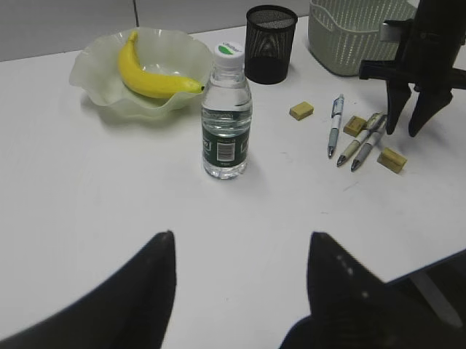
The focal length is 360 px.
Question: Someone behind the camera is looking at the tan eraser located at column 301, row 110. Which way should they turn their head to see the bottle cap located at column 228, row 52, left or right?
Answer: left

Question: If you numbered the bottle cap located at column 228, row 52 and the tan eraser from right to left, which would get number 1: the tan eraser or the bottle cap located at column 228, row 52?
Answer: the tan eraser

Question: Pulled directly away from the camera, would the tan eraser lead the way ahead of the bottle cap located at column 228, row 52?
Answer: yes

Question: If the camera's near clipping plane were pushed steadily outward, which of the bottle cap located at column 228, row 52 or the tan eraser would get clipped first?
Answer: the bottle cap

